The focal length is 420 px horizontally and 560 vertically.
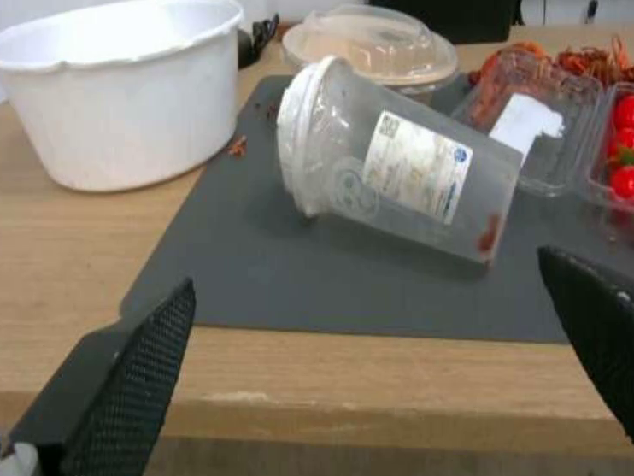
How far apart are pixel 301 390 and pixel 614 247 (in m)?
0.226

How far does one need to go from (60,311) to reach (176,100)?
15.4 cm

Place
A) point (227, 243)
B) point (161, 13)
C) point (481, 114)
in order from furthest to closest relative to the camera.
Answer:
point (161, 13) → point (481, 114) → point (227, 243)

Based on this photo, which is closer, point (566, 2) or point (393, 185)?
point (393, 185)

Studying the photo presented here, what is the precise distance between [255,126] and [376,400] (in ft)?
1.031

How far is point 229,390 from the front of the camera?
0.219 meters

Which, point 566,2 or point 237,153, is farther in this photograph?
point 566,2

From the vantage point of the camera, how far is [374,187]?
264 mm

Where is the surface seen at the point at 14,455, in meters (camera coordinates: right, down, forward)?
(-0.047, 0.025, 0.066)

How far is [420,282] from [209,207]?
0.181 m

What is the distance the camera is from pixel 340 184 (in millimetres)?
276

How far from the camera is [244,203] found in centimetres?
34.9

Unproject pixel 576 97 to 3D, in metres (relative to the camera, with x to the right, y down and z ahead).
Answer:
(0.260, -0.105, 0.412)

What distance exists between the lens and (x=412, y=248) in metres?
0.292

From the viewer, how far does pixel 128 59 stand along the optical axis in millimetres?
314

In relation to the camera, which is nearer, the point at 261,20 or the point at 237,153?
the point at 237,153

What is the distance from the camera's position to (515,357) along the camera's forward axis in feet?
0.719

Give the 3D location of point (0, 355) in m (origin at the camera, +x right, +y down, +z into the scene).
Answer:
(-0.186, 0.052, 0.250)

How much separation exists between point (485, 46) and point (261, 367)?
0.598 metres

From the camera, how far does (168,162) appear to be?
37.6 cm

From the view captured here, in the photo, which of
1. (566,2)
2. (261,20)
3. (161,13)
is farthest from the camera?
(566,2)

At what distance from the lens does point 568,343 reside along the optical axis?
0.223 metres

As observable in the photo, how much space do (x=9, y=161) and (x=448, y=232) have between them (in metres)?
0.445
